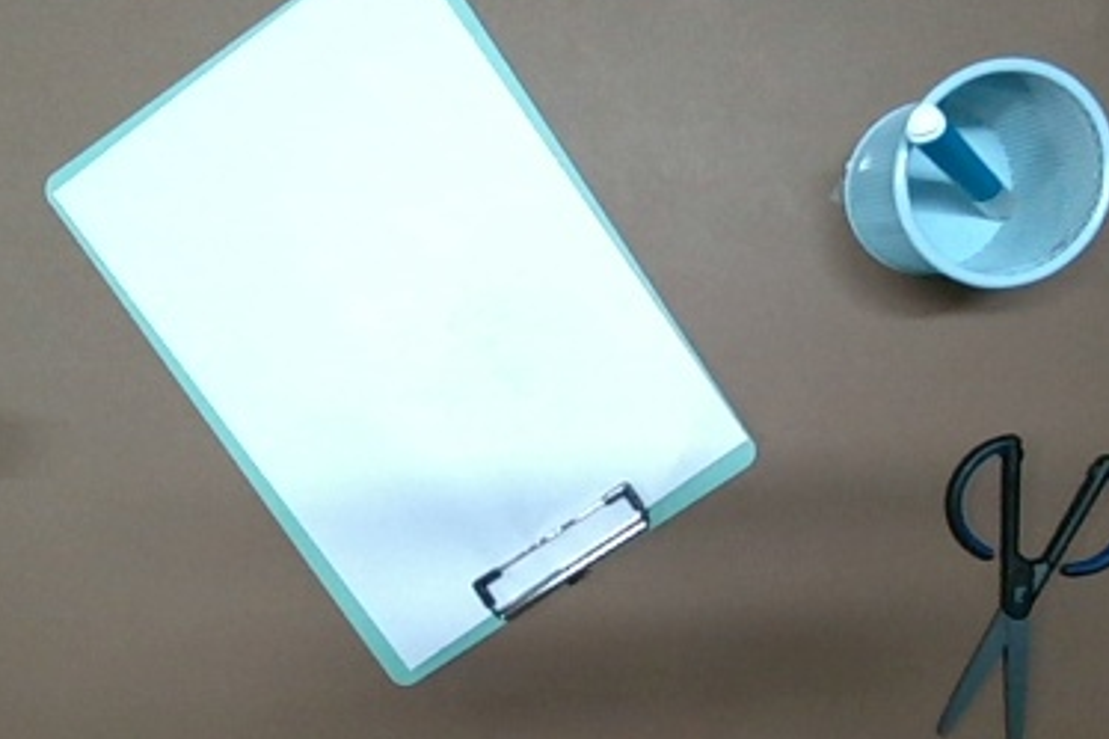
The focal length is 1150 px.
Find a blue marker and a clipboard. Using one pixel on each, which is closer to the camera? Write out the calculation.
Blue marker: pixel (929, 129), depth ≈ 43.8 cm
Clipboard: pixel (351, 232), depth ≈ 56.1 cm
Compare the depths: 43.8 < 56.1
Answer: blue marker
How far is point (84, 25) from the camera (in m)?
0.549
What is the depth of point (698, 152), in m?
0.553
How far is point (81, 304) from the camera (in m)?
0.570
